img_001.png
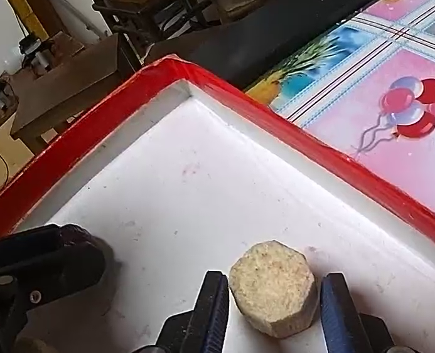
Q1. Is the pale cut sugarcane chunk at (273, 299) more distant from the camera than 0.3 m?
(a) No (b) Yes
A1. a

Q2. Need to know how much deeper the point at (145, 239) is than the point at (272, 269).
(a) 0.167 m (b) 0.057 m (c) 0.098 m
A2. b

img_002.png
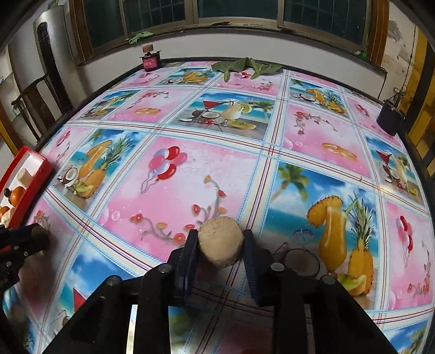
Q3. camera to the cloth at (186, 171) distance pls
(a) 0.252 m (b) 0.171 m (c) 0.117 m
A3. b

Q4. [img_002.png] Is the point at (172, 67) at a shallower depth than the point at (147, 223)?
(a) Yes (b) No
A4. b

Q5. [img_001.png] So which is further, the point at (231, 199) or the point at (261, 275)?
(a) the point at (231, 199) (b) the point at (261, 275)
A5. a

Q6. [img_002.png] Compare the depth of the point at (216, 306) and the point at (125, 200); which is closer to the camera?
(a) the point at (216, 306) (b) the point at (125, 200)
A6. a

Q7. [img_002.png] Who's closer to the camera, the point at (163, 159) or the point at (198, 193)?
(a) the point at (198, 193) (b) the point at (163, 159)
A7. a

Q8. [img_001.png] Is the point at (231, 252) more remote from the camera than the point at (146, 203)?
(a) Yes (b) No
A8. b

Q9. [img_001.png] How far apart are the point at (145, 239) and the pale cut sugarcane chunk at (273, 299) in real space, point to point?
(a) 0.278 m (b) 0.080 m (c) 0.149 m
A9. b

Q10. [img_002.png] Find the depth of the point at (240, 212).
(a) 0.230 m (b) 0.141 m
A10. b

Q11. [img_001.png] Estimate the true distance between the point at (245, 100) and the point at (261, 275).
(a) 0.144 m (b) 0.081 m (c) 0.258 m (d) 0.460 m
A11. b

